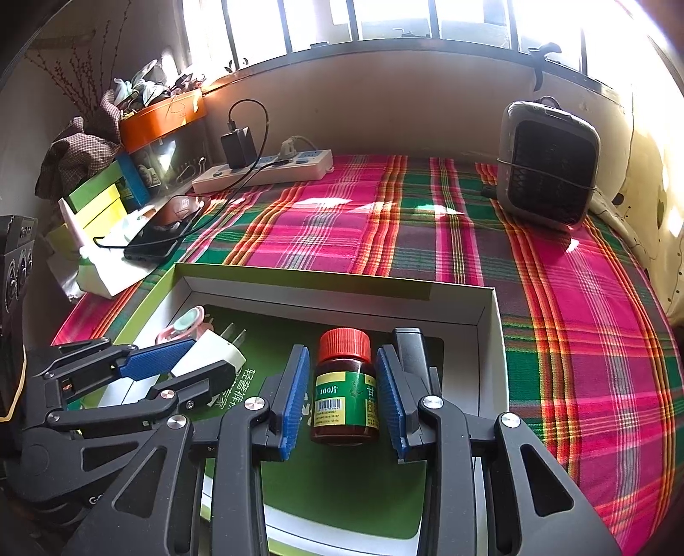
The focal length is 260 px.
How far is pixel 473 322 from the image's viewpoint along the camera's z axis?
149 millimetres

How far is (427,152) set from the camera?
40.4 cm

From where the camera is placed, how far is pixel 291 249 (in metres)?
0.24

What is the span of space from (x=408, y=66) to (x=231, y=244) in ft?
1.30

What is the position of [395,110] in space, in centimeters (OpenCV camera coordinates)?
(9.5, -30.6, 37.5)

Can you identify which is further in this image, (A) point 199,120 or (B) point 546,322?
(A) point 199,120

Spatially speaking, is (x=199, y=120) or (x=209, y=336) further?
(x=199, y=120)

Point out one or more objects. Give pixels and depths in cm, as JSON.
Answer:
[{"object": "red-capped bottle", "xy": [345, 385], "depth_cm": 10.8}]

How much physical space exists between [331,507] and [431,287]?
12.8 centimetres

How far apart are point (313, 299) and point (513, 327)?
0.453ft

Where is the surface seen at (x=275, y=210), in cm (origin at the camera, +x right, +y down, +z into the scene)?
(-7.6, -8.9, 29.3)

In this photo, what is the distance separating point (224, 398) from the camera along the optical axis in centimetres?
14.0

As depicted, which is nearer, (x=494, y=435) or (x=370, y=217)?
(x=494, y=435)

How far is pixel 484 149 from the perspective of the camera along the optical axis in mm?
356

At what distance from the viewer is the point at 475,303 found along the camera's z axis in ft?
0.46

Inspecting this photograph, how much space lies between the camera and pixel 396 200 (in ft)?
0.93

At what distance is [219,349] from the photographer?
14.4 cm

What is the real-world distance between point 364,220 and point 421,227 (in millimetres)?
58
